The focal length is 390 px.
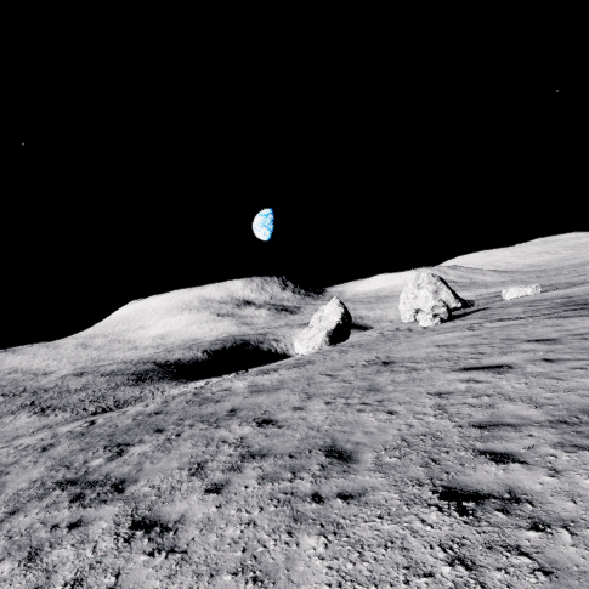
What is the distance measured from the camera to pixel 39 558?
18.3 feet

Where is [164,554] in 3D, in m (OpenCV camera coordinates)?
(-1.43, 2.90, 4.78)

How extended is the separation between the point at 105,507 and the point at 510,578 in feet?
19.6

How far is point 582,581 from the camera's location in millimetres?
2955

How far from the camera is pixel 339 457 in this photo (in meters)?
6.27

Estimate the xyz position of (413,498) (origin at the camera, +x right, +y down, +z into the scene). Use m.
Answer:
(1.38, 2.31, 4.55)

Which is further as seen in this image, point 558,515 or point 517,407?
point 517,407

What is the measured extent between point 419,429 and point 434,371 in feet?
14.6

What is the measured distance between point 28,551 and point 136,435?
234 inches

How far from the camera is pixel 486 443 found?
547cm

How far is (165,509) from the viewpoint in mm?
5964

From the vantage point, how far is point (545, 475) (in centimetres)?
432

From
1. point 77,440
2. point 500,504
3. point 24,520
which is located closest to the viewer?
point 500,504

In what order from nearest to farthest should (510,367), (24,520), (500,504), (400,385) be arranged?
(500,504) < (24,520) < (510,367) < (400,385)

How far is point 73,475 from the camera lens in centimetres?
908

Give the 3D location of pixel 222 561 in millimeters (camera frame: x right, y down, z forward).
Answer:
(-710, 2747, 4356)

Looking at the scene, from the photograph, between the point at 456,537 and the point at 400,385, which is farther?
the point at 400,385

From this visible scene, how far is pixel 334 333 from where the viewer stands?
42728mm

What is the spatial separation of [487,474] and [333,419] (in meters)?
4.05

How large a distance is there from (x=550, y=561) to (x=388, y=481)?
209 centimetres

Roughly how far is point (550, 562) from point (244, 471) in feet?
14.8

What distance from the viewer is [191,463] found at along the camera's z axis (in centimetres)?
777

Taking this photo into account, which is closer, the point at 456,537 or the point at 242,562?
the point at 456,537
